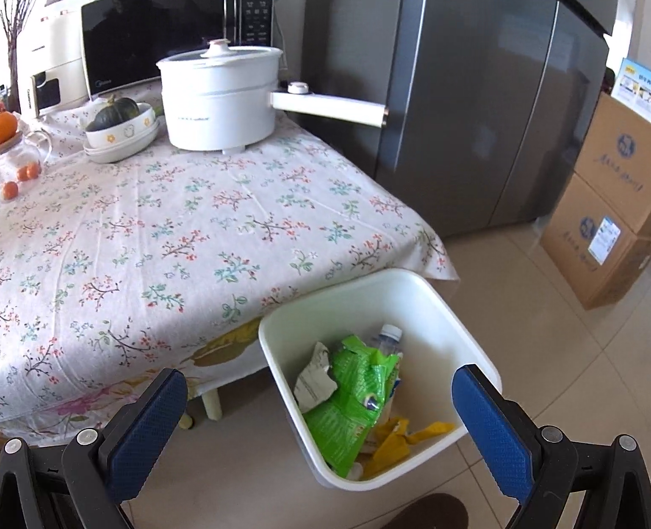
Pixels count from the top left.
> The bin at [431, 293] is it farther from camera than the grey fridge at [469, 107]? Yes or no?
no
> The brown slipper at [422, 518] — depth? A rough figure will do. Tell me briefly.
Looks like 0.32 m.
> Give an estimate of the distance between the bin at [431, 293] and the tile floor at [554, 348]. A rough figure will do. Tell me briefly.
approx 0.53 m
> Between the flowered cloth at [152, 251] and the tile floor at [554, 348], which is nearer the lens? Answer in a sentence.
The flowered cloth is closer.
> Which has the larger distance to the camera, the crumpled green bag at [350, 395] or the surface at [402, 123]? Answer in a sentence.
I think the surface at [402, 123].
